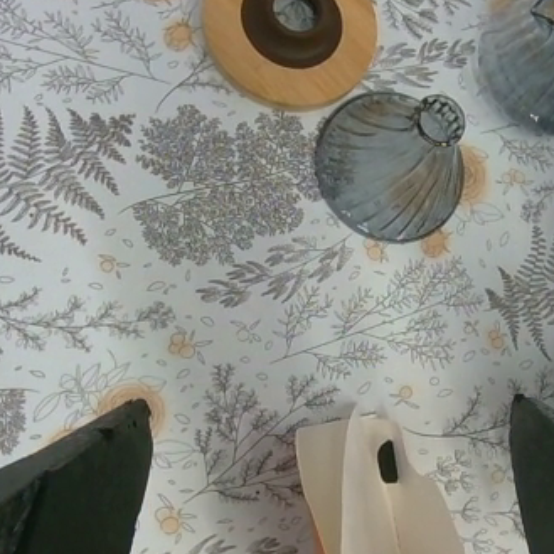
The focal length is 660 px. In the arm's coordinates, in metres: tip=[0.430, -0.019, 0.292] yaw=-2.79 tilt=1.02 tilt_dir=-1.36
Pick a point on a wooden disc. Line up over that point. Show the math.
Wooden disc: pixel (290, 88)
Where the gripper would land: (235, 421)
Error right in the image ≈ 0.031 m
Error up in the image ≈ 0.220 m
Image right, in the arm's axes = (cos(yaw), sin(yaw)) = (cos(-2.79), sin(-2.79)) = (-0.939, -0.344)
Image up, in the arm's axes = (-sin(yaw), cos(yaw)) = (0.344, -0.939)
Move = error right × image right + error up × image up = 0.031 × (-0.939, -0.344) + 0.220 × (0.344, -0.939) = (0.047, -0.217) m
Goal = tip + move = (0.430, -0.019) + (0.047, -0.217) = (0.477, -0.236) m
Length of the move = √(0.047² + (-0.217)²) = 0.222 m
Already lined up (within 0.02 m)? 0.222 ≥ 0.02, so no
